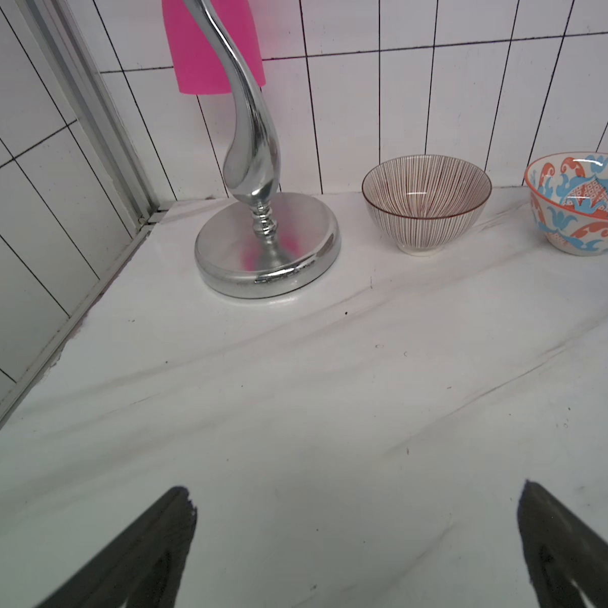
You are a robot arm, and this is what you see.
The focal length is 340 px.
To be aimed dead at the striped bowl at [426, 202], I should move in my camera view up.
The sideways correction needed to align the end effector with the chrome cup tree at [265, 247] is 0.071 m to the left.
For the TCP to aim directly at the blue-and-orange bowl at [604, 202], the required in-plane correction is 0.258 m to the right and 0.022 m up.
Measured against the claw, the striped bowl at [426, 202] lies right.
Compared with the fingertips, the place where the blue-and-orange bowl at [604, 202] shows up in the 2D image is higher.
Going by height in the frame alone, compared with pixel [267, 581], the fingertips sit higher.
